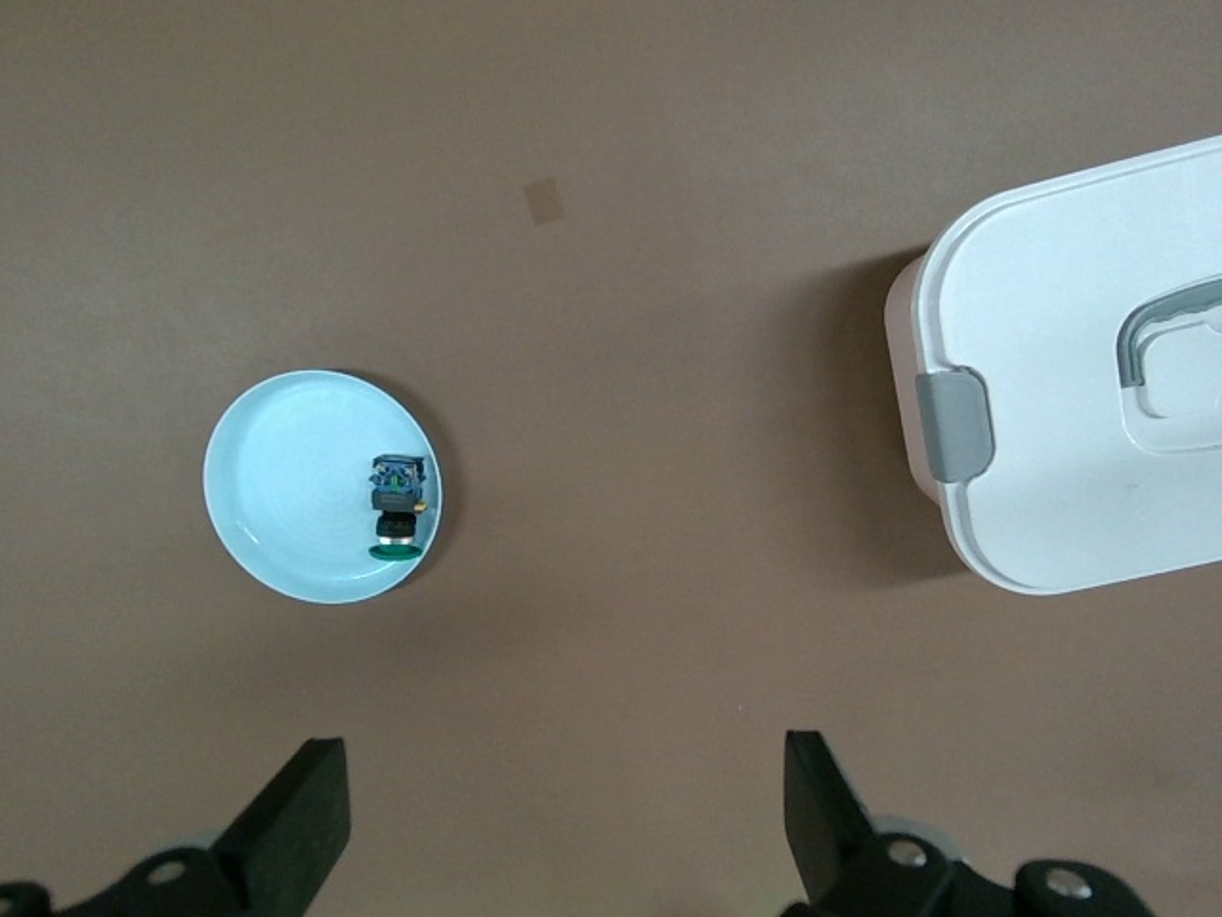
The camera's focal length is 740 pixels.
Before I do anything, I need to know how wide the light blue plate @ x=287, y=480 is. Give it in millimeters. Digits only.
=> 182
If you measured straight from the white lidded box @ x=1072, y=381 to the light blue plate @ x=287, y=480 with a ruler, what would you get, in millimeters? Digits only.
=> 544
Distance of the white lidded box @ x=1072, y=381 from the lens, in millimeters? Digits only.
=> 411
